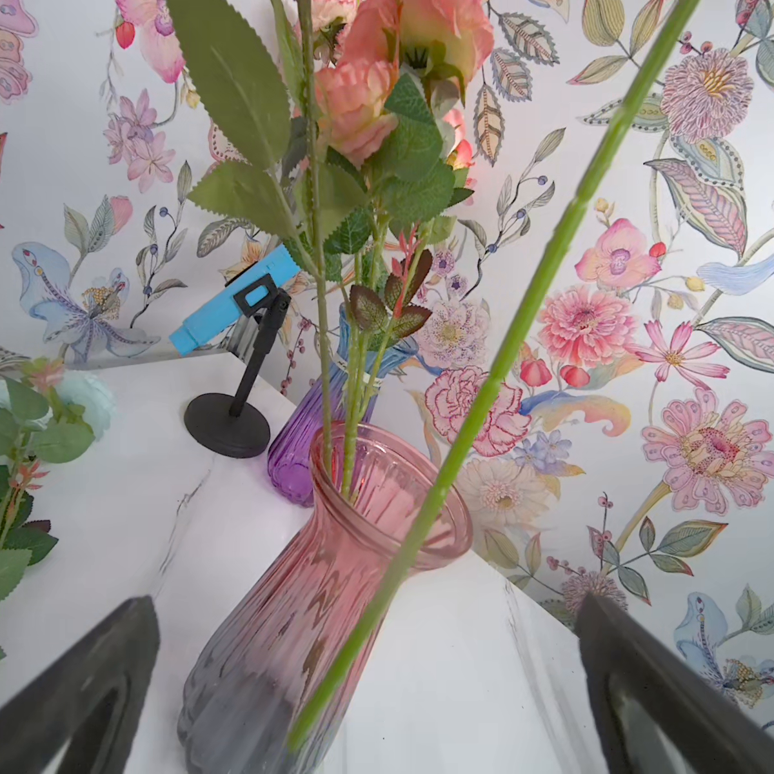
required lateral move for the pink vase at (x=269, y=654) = left
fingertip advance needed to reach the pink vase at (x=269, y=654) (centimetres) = 9.0
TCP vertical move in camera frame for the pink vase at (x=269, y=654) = down
